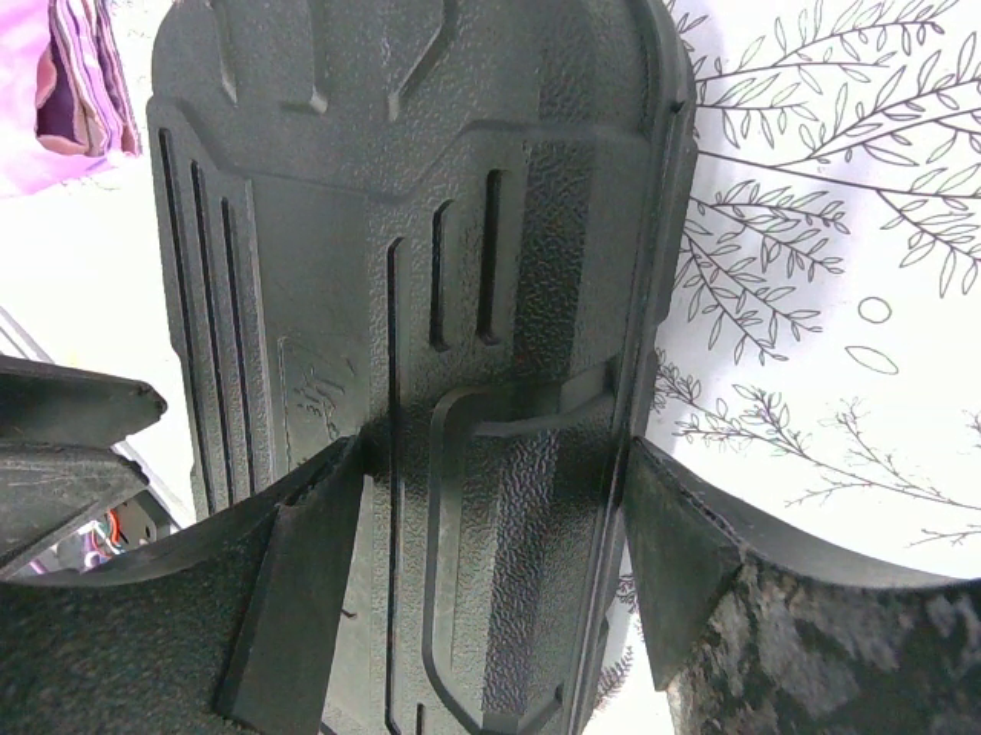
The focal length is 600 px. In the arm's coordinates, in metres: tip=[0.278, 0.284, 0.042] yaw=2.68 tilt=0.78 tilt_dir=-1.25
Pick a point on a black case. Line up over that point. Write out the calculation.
Black case: pixel (423, 198)
Going straight down, the gripper lands at: (493, 449)
Error right in the picture ≈ 0.001 m
Error up in the picture ≈ 0.061 m
Picture right, in the arm's axes = (cos(yaw), sin(yaw)) = (cos(2.68), sin(2.68)) = (-0.895, 0.445)
Picture up, in the arm's axes = (-sin(yaw), cos(yaw)) = (-0.445, -0.895)
Move = error right × picture right + error up × picture up = 0.001 × (-0.895, 0.445) + 0.061 × (-0.445, -0.895) = (-0.028, -0.054) m
Goal = tip + move = (0.278, 0.284) + (-0.028, -0.054) = (0.250, 0.230) m
Distance to move = √((-0.028)² + (-0.054)²) = 0.061 m
Lined up before moving (within 0.02 m)? 0.061 ≥ 0.02, so no
